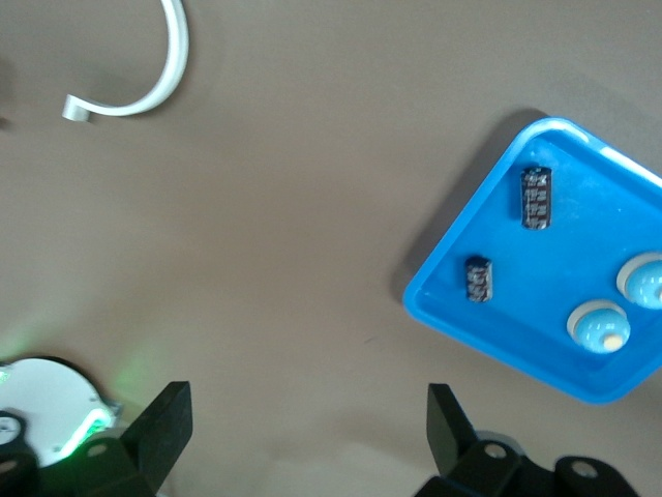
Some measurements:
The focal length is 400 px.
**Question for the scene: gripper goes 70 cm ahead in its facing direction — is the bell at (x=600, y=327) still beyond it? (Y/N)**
N.

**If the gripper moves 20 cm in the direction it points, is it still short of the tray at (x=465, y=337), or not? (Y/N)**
Y.

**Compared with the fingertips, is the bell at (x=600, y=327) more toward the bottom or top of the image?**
Top.

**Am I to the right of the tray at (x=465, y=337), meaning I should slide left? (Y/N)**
N.

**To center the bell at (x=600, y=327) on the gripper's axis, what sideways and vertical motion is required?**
Right: 32.2 cm, down: 5.2 cm.

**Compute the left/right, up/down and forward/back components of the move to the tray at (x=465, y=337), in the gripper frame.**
Right: 17.1 cm, down: 7.0 cm, forward: 32.3 cm.

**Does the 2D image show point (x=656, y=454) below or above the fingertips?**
Below.

